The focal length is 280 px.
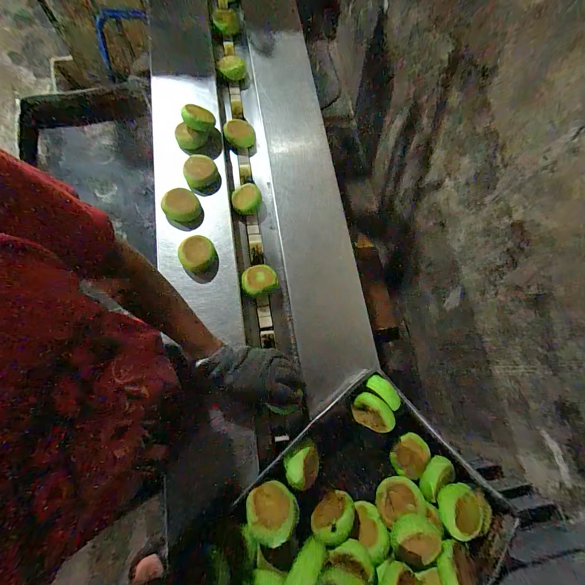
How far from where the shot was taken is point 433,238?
3.917 feet

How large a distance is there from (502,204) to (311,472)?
0.94 meters

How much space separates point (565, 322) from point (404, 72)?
1238 millimetres

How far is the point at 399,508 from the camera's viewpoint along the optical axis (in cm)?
48.0

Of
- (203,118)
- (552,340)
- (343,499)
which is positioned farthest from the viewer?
(552,340)

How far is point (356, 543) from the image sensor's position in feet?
1.43

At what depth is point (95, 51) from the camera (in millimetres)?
1098

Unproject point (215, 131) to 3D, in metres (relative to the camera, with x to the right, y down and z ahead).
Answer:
(-0.190, -0.397, 0.691)

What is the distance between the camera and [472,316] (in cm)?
102.6

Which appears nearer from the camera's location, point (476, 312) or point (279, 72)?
point (279, 72)

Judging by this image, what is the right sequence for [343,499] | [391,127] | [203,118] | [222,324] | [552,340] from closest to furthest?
[343,499], [222,324], [203,118], [552,340], [391,127]

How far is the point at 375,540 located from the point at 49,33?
2.88 m

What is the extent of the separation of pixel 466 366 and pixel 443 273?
14.55 inches

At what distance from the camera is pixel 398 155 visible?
1380 millimetres

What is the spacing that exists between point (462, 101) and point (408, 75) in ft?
1.12

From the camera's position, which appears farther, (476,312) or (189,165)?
(476,312)

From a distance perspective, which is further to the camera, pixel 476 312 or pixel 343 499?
pixel 476 312

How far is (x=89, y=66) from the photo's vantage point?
115.1cm

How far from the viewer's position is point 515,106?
0.82 m

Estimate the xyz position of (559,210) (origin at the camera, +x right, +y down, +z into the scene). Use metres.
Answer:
(0.682, -0.211, 0.717)

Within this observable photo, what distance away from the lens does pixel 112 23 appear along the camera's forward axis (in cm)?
99.9

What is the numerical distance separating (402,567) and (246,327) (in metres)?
0.48

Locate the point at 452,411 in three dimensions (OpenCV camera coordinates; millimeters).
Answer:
(619, 461, 1089)
